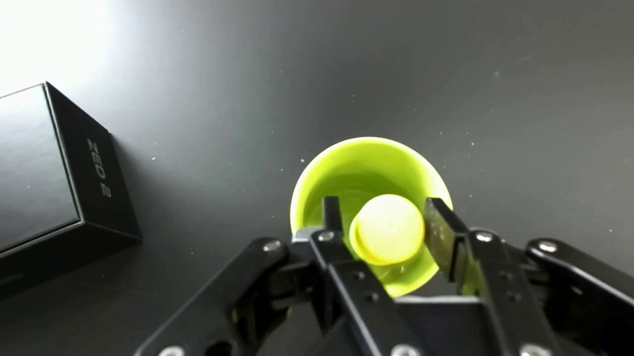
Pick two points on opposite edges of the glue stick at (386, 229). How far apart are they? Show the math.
Actual size ≈ 3.1 cm
Edges: (386, 194), (386, 265)
Size in the image = 265 - 194 = 71 px
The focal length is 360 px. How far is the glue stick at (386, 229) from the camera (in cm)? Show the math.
Depth = focal length · actual size / size in the image = 360 · 3.1 / 71 = 15.7 cm
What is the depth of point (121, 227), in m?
0.25
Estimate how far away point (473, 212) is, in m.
0.29
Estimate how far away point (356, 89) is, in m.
0.32
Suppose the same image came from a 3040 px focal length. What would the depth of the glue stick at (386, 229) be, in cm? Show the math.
Depth = focal length · actual size / size in the image = 3040 · 3.1 / 71 = 132.7 cm
